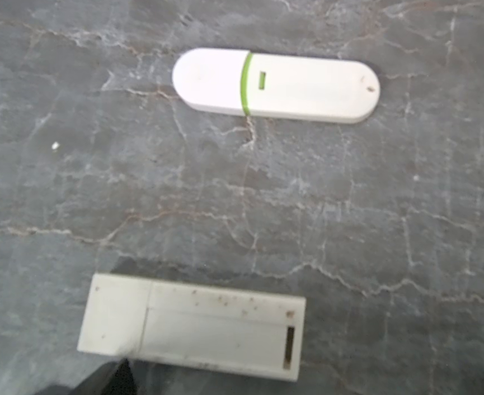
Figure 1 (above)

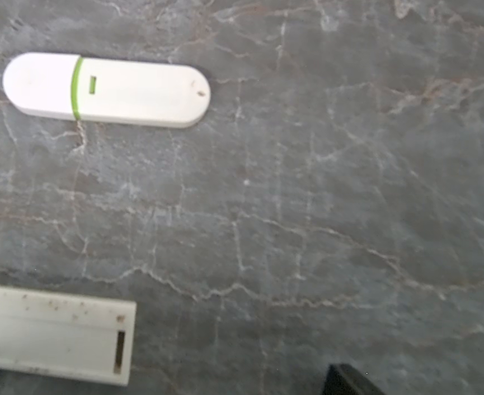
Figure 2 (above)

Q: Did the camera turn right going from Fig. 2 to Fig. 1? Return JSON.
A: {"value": "no"}
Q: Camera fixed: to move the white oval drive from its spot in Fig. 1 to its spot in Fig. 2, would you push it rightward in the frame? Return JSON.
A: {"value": "no"}
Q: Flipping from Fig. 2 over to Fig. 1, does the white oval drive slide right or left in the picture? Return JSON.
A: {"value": "right"}
